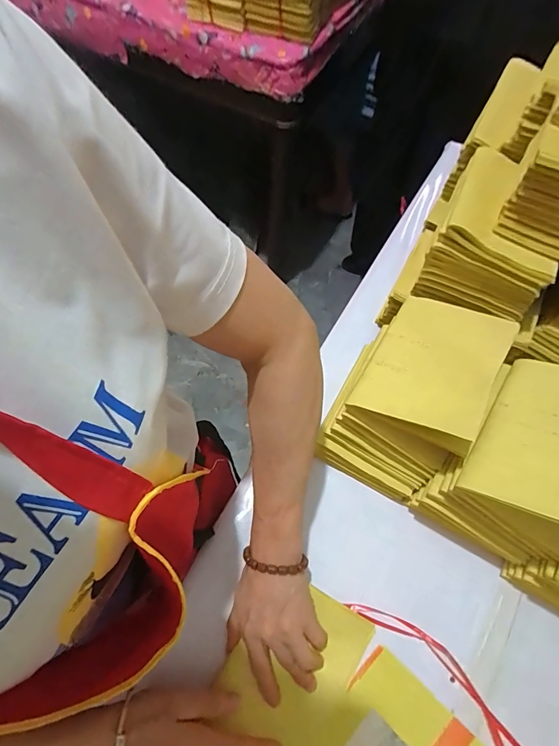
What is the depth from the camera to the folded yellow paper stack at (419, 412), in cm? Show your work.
Edges: (470, 309), (371, 487)
True size across the view: about 22.2 cm
Size in the image = sqrt((470 - 371)^2 + (487 - 309)^2) = 204 px
Focal length: about 370 px
Depth = focal length * true size / size in the image = 370 * 22.2 / 204 = 40.3 cm
